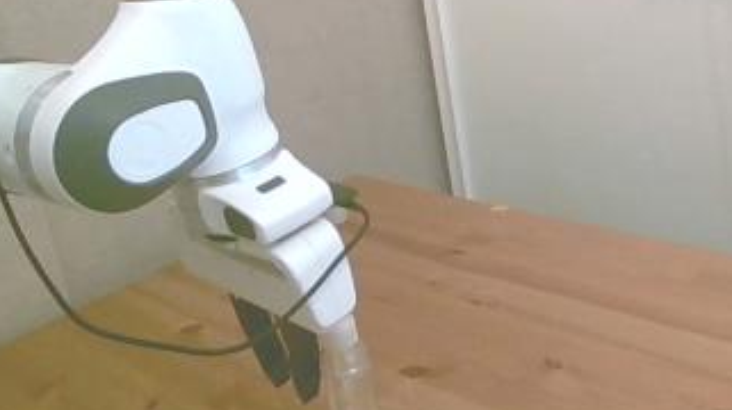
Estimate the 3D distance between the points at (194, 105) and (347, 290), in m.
0.174
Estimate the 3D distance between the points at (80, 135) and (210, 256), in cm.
21.3
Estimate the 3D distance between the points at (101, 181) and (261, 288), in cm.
17.5
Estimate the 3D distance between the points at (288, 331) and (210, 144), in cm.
17.8
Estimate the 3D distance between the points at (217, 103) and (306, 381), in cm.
24.8
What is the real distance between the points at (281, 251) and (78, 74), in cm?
17.8
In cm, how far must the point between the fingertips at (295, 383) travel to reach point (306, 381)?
3.7
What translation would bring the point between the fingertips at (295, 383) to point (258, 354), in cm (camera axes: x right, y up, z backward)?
-3.1, 2.4, -0.1
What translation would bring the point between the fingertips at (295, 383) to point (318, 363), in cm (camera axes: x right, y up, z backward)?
2.4, 2.5, 2.7
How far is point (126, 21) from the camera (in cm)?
60.9
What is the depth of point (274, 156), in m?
0.675
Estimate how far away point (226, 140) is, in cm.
64.4
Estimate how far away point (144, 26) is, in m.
0.604
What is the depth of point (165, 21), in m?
0.608
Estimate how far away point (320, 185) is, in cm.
65.8
